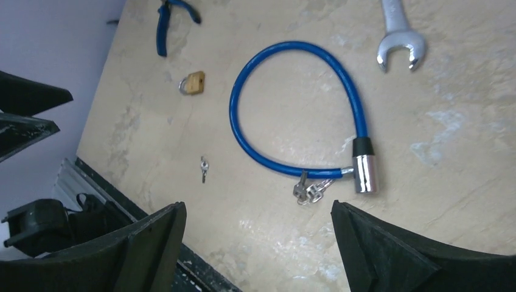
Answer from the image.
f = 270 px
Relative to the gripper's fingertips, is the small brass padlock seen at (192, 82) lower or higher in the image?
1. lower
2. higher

2

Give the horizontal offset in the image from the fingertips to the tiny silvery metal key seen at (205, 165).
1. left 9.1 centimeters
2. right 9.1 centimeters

1

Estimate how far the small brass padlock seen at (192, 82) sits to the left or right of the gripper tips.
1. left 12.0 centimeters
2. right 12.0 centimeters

1

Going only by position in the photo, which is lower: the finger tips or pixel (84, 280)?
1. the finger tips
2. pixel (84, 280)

2

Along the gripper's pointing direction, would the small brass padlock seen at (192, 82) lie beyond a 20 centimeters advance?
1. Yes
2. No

1

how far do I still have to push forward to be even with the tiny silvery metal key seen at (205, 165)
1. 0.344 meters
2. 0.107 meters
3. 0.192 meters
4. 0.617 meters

3

